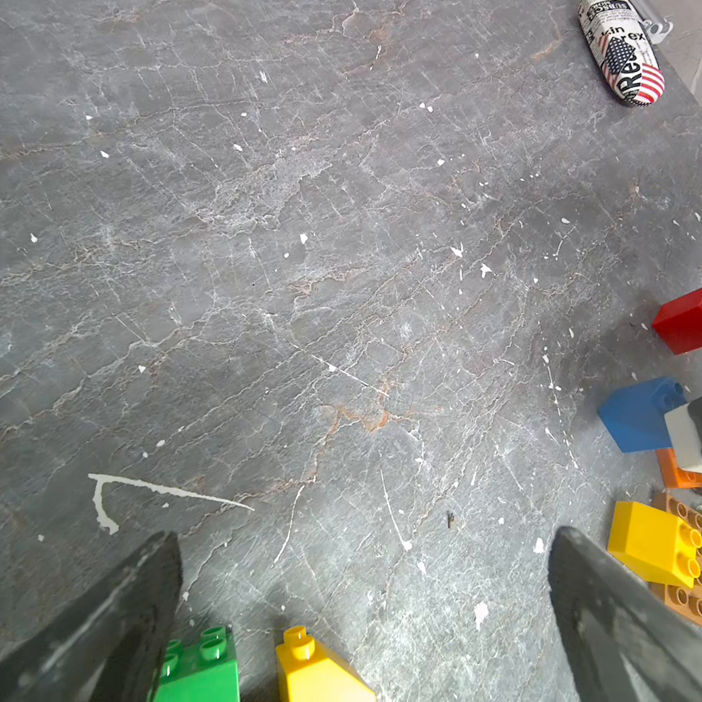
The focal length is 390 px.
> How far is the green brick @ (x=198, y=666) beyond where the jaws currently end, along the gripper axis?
0.010 metres
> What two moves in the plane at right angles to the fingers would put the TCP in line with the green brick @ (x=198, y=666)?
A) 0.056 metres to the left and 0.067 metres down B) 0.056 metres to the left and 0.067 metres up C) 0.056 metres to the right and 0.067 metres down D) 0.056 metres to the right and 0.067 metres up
A
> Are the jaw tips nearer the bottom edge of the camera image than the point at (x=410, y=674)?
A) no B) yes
A
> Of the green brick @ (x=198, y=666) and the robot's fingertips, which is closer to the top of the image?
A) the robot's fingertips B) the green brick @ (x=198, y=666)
A
